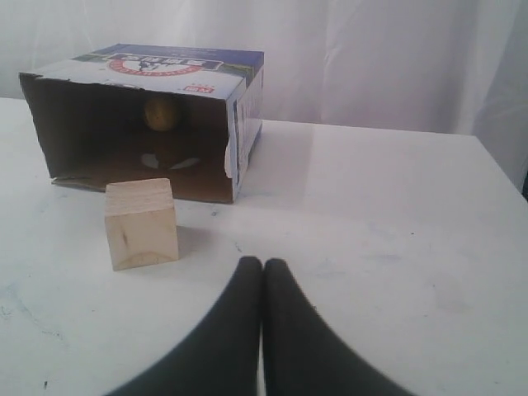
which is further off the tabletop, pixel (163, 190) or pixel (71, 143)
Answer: Pixel (163, 190) is higher.
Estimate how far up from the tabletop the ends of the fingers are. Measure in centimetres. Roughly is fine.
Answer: The tips are 18 cm up.
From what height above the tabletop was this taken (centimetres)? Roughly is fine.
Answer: It's 27 cm up.
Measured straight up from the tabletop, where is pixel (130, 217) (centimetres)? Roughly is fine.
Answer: It's 6 cm up.
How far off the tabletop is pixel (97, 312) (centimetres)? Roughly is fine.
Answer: It's 0 cm up.
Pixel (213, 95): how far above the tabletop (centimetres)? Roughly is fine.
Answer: It's 13 cm up.
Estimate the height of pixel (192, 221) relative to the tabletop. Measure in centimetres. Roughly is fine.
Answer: Its height is 0 cm.
